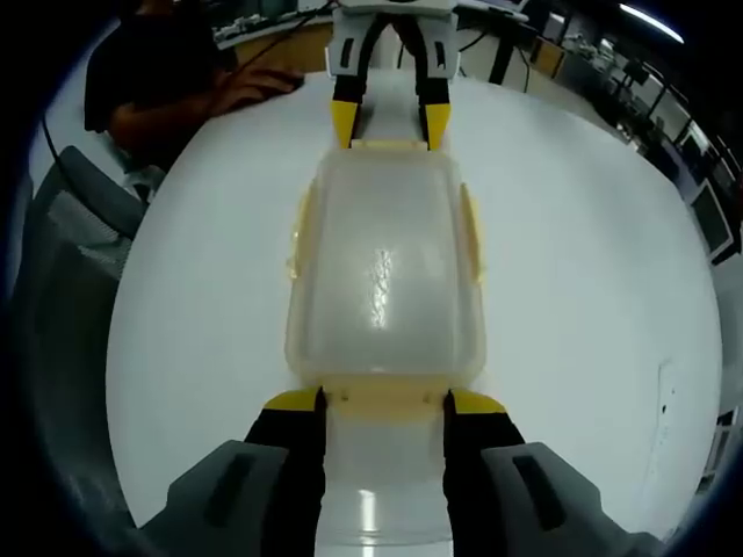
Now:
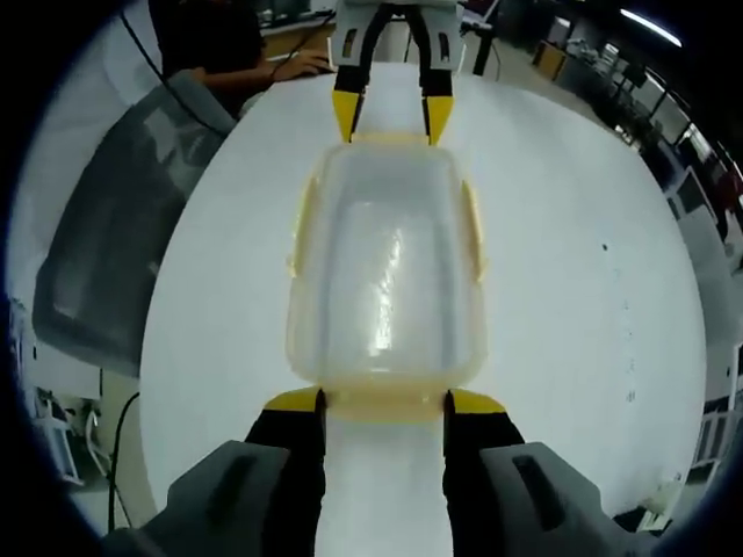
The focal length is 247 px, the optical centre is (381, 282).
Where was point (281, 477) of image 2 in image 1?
on the gripper
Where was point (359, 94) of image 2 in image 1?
moved
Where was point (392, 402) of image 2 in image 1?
moved
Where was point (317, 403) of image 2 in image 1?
on the gripper
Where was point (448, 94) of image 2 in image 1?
moved
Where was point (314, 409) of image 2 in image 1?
on the gripper
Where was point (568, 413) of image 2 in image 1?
out of view
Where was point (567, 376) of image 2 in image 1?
out of view
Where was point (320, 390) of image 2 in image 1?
on the gripper
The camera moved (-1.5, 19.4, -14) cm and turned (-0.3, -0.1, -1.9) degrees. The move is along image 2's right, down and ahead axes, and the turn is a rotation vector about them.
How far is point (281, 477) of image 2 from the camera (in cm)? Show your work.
Match in image 1: it moves with the camera, so can't triangulate
Depth: about 4.6 cm
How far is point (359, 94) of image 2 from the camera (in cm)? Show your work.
Match in image 1: it moved, so can't triangulate
Depth: about 14.6 cm
